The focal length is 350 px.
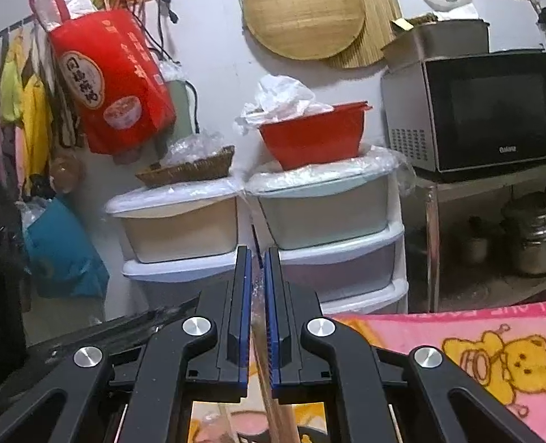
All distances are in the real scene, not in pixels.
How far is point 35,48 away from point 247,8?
0.80 m

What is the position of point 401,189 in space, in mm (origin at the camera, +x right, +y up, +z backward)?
(310, 71, -798)

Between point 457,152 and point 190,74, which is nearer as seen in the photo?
point 457,152

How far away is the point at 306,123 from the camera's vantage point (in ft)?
2.41

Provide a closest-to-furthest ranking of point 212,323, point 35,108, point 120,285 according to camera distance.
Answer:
point 212,323 → point 35,108 → point 120,285

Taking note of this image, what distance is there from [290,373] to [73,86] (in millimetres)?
941

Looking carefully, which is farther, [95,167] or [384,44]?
[95,167]

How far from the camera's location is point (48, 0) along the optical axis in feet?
1.95

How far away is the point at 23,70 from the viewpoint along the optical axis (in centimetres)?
91.9

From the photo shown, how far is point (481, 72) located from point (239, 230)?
701 mm

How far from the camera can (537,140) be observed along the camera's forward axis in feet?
2.12

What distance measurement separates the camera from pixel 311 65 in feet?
3.29

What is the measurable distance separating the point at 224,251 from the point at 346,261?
0.30 meters

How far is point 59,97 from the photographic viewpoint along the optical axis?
99.0cm

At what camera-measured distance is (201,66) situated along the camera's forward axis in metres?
1.00

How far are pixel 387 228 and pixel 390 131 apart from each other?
352mm

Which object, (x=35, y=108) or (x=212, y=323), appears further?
(x=35, y=108)

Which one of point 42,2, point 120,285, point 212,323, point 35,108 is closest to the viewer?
point 212,323

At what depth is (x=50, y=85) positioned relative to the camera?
970 millimetres

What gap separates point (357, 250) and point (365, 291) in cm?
14.5

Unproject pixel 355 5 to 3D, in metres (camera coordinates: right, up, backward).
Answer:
(0.272, 0.666, -0.915)

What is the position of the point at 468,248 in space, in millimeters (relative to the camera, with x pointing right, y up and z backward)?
(630, -106, -994)

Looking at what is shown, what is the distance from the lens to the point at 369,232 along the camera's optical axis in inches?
31.17
